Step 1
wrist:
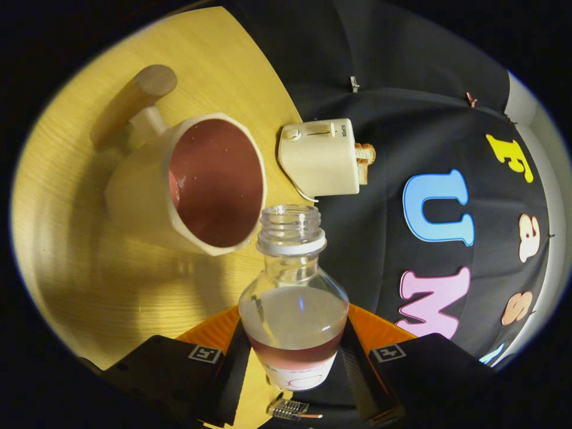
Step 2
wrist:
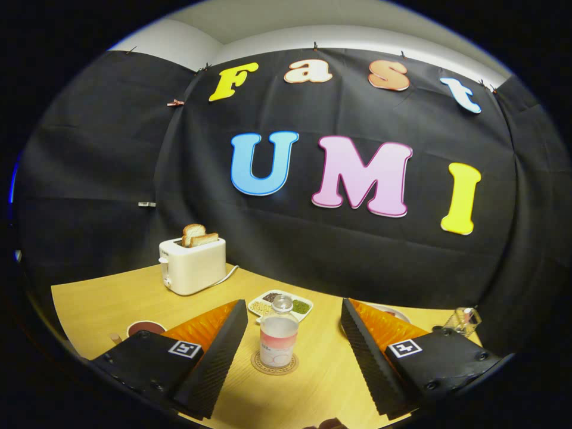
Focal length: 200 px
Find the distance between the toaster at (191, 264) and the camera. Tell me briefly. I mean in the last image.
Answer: That's 483 millimetres.
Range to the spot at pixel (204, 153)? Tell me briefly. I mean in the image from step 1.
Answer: Roughly 119 millimetres.
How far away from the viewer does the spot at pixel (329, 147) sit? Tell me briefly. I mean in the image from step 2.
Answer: 673 millimetres.
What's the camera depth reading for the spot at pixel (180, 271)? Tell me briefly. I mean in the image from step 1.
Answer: It's roughly 169 millimetres from the lens.
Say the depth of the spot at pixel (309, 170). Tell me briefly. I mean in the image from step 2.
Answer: That's 705 millimetres.
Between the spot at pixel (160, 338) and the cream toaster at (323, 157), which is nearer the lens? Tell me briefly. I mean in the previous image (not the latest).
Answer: The spot at pixel (160, 338) is closer.
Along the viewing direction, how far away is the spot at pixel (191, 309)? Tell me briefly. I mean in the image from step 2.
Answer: Around 416 millimetres.
